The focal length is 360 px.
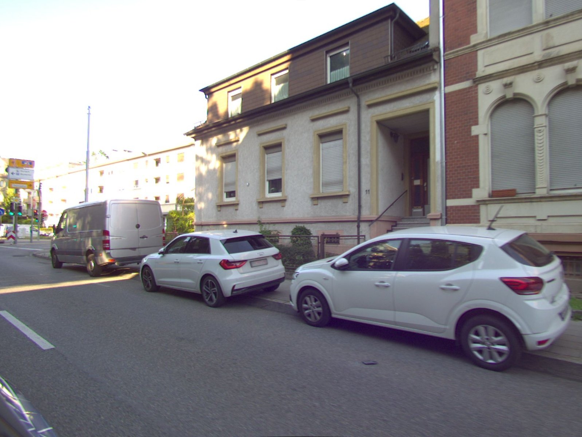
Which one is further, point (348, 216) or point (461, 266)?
point (348, 216)

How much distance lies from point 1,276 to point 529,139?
578 inches

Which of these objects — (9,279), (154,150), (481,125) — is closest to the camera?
(481,125)

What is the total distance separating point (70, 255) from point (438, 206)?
12392 mm

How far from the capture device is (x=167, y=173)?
52829 millimetres

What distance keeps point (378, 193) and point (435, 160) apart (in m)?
2.50

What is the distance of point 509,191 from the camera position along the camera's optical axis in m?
8.31

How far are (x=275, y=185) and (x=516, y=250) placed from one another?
11267 millimetres

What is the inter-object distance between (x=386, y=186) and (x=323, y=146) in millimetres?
2654

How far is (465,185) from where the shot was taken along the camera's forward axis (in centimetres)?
896

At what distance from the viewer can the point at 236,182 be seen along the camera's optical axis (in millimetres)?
15310

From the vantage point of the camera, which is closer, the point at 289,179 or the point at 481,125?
the point at 481,125

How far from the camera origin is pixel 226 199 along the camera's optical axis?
16.1 metres

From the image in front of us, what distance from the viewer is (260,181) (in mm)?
14323

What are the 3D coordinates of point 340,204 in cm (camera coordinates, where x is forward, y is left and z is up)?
(1164, -160, 43)

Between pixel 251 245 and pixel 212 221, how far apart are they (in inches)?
376

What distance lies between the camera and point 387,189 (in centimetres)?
1121

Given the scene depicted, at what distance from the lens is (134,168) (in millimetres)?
58428

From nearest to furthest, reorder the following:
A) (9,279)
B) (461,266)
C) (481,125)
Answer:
(461,266), (481,125), (9,279)

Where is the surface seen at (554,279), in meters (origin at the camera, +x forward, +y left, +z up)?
(3.80, -2.83, -0.64)

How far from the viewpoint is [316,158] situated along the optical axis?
40.6 ft

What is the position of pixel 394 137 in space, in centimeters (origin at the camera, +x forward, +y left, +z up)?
(1147, -332, 251)

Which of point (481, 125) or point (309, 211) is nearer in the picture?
point (481, 125)
